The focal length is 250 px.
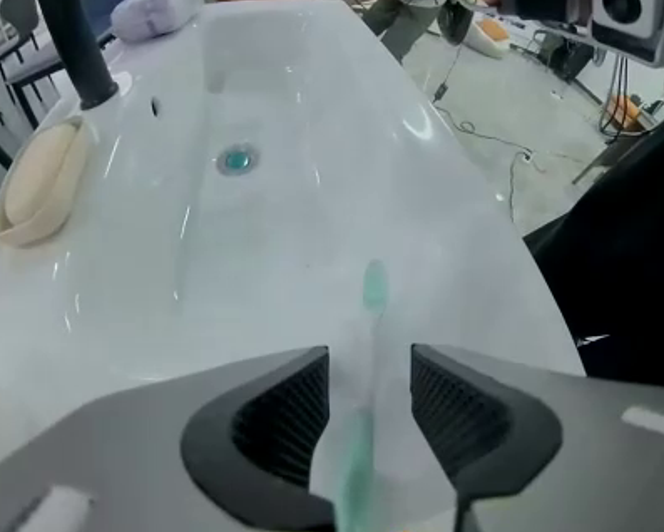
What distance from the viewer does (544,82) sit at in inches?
70.13

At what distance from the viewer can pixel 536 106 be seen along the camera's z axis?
1.56m

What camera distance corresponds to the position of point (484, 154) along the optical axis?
1291mm

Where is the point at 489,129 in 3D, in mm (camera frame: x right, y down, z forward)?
(1090, -942, 1385)

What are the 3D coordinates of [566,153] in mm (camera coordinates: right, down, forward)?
(1829, -842, 1343)

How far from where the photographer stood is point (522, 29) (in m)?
1.81

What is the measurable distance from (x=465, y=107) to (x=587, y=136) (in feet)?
4.75

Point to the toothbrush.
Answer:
(350, 469)

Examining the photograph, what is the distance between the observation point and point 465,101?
4.945 feet

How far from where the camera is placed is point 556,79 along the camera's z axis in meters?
1.86

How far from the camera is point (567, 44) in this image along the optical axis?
5.082 feet

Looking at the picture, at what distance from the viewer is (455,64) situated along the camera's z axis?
175.3 centimetres
